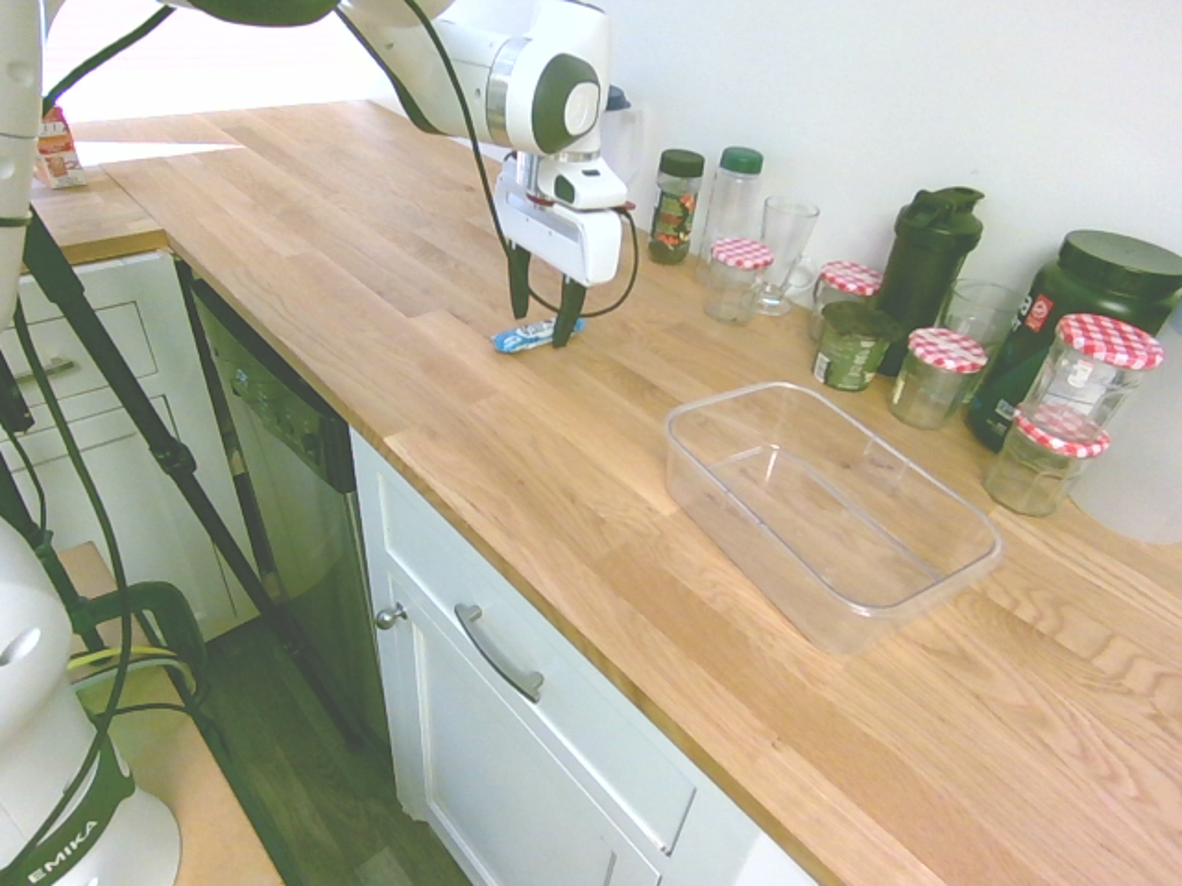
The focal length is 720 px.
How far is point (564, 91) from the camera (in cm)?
62.4
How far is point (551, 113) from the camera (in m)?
0.627
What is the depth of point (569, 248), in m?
0.767
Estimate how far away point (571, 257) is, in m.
0.768
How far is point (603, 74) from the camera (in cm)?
70.4
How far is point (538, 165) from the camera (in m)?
0.737
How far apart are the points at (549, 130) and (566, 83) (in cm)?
4.0
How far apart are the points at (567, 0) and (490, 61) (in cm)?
10.7
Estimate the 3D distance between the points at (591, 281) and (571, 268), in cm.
3.1
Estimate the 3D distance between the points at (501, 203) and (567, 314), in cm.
15.8
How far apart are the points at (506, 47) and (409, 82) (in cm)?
9.2
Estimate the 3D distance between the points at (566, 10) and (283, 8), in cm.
43.9
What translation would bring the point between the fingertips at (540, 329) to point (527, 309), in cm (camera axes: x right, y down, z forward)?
-1.8, -2.9, 2.3
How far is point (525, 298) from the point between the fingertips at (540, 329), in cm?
4.6
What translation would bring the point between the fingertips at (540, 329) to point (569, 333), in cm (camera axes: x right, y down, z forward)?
3.7, 1.0, -3.8
